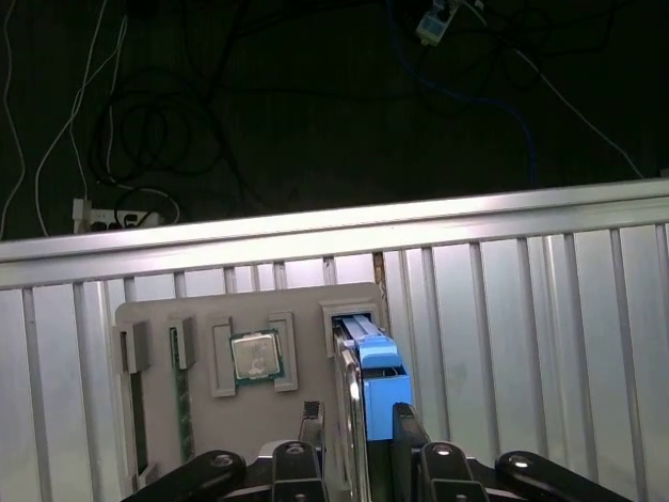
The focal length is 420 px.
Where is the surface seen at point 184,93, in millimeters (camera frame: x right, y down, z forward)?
(-413, -432, 1156)

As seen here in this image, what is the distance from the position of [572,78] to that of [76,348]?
53.94 inches

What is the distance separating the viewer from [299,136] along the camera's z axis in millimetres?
1160

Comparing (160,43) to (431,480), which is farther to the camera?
(160,43)

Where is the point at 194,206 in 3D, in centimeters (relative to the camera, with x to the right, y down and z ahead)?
(-38.0, -12.0, 114.7)

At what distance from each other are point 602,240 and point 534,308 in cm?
8.1

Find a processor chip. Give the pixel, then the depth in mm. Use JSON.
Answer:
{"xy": [256, 357], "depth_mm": 313}

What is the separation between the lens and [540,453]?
33.9cm

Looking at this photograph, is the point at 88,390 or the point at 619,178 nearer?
the point at 88,390

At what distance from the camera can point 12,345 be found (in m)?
0.325

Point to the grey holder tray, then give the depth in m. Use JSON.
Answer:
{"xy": [303, 304], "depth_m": 0.328}

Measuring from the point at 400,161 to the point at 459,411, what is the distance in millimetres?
918

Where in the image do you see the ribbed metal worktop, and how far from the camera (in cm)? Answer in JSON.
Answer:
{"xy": [526, 316], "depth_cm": 34.3}

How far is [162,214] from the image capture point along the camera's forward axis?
1145mm

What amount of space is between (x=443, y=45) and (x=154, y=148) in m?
0.852

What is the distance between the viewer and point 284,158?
1.157 metres

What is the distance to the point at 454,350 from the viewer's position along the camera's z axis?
339mm

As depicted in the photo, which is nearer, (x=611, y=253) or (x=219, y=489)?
(x=219, y=489)

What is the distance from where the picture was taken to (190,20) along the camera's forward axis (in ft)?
3.800

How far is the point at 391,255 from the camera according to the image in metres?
0.340
